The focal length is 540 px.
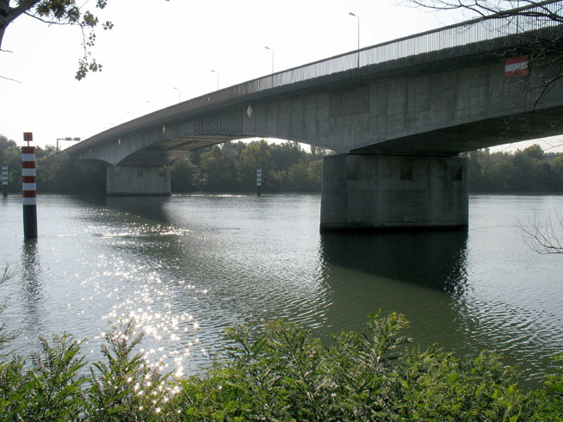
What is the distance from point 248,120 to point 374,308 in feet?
80.1

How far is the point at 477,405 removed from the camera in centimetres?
343

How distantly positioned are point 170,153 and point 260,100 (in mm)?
30417

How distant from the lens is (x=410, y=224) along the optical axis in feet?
88.1

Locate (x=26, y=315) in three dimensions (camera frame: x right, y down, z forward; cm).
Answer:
(-466, 191, 985)

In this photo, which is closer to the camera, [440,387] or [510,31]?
[440,387]

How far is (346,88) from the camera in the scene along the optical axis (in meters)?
26.1

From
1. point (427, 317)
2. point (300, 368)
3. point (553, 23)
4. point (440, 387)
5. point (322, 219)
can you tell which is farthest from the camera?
point (322, 219)

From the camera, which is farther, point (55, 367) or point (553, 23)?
point (553, 23)

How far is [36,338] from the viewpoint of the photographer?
8435 millimetres

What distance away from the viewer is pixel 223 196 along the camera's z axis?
7343cm

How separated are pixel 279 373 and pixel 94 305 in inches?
301

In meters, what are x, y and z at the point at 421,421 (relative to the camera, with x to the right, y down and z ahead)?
(0.87, 1.30, 3.34)

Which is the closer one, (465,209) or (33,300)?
(33,300)

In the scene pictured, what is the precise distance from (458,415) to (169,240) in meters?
19.9

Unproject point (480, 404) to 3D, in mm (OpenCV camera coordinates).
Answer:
(1286, 1247, 3483)

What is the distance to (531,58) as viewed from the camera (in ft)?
21.8

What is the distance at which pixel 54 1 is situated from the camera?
309 inches

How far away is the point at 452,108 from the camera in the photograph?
2083 cm

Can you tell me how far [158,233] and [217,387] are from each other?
21.6 meters

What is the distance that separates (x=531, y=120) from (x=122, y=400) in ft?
60.8

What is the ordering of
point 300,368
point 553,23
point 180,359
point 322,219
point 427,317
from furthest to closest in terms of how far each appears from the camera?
1. point 322,219
2. point 553,23
3. point 427,317
4. point 180,359
5. point 300,368

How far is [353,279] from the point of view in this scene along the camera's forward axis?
47.1ft
